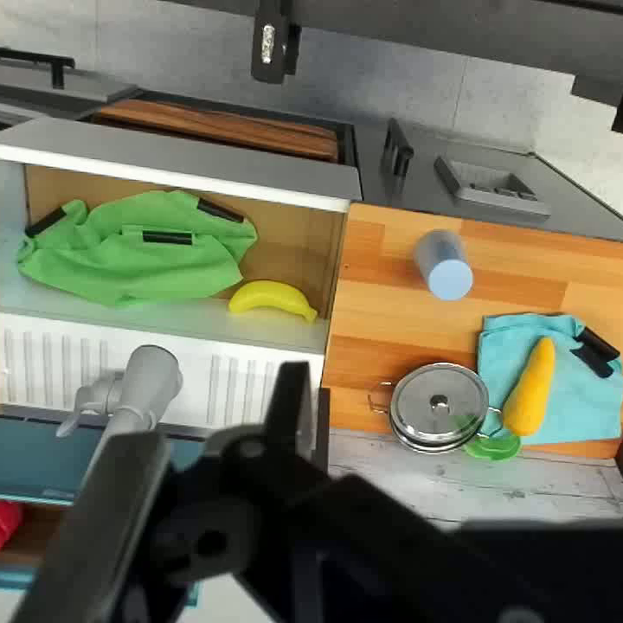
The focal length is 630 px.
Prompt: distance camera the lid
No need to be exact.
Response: 66 cm

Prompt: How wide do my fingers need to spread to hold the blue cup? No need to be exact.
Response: 4 cm

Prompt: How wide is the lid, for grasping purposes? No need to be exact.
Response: 10 cm

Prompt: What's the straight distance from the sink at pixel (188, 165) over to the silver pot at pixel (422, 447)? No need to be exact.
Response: 37 cm

